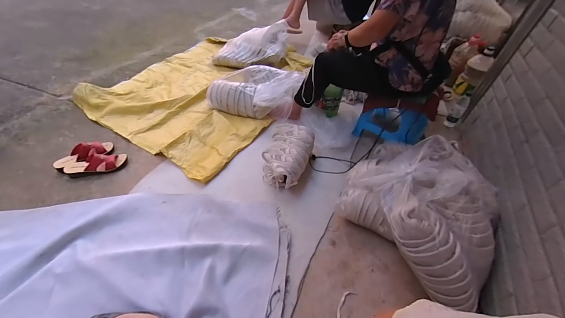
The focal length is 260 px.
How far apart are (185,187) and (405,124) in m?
1.04

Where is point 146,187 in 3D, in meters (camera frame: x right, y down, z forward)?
(-0.570, 0.120, 1.112)

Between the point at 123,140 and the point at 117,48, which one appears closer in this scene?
the point at 123,140

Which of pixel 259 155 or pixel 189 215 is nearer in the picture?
pixel 189 215

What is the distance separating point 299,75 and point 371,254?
982 millimetres

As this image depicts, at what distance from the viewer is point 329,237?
1.02 m

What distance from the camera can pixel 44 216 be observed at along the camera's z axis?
1.00 meters

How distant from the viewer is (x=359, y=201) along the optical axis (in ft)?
3.20

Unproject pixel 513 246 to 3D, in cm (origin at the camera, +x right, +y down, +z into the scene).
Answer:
(74.3, 28.1, 83.5)

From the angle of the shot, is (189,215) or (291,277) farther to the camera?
(189,215)

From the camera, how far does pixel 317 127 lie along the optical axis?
4.462 ft

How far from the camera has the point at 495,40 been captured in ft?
6.71

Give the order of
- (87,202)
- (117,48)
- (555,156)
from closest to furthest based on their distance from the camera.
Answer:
(555,156), (87,202), (117,48)

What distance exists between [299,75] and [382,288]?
3.596 ft

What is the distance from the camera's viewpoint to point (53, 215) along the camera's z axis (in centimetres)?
100.9

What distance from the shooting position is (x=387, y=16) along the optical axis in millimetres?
950

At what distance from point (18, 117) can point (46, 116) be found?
153 millimetres

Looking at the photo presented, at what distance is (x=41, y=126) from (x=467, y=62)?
8.818ft

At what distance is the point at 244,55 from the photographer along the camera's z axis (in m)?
1.85

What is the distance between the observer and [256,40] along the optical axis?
182.4cm

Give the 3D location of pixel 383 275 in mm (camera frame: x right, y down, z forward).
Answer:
(350, 402, 909)

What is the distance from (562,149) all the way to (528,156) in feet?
0.57

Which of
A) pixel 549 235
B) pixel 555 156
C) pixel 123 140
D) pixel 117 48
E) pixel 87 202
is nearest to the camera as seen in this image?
pixel 549 235
